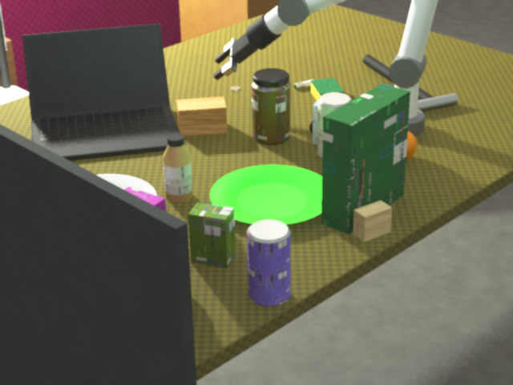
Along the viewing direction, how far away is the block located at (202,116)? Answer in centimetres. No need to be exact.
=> 206 centimetres
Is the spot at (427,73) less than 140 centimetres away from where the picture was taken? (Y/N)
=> N
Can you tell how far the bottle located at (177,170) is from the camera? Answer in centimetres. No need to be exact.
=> 179 centimetres
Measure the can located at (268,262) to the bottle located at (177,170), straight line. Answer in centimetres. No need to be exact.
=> 37 centimetres
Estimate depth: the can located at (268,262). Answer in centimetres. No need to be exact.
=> 149 centimetres
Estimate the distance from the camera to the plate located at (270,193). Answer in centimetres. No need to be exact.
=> 184 centimetres
